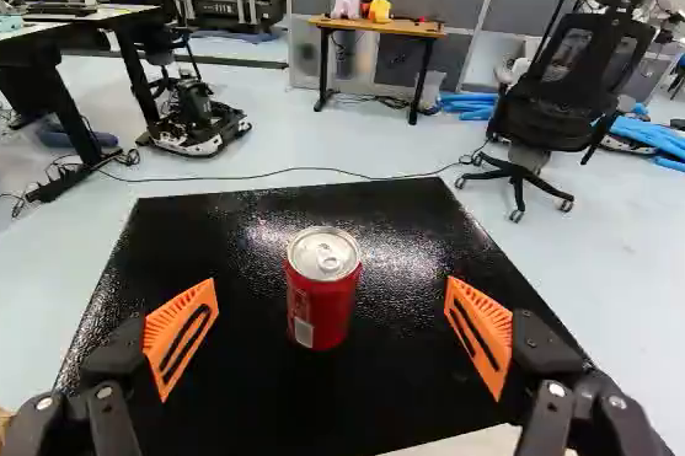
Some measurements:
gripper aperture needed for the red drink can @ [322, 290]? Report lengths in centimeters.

The red drink can @ [322, 290]: about 5.3 cm.

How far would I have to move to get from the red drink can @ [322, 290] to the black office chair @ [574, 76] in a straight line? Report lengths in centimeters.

Roughly 172.7 cm in a straight line.

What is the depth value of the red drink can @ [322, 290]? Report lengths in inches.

The camera is 8.2 in from the red drink can @ [322, 290].

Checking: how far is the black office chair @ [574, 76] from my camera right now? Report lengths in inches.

About 51.5 in.

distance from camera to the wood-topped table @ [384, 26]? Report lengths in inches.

Close to 84.9 in.

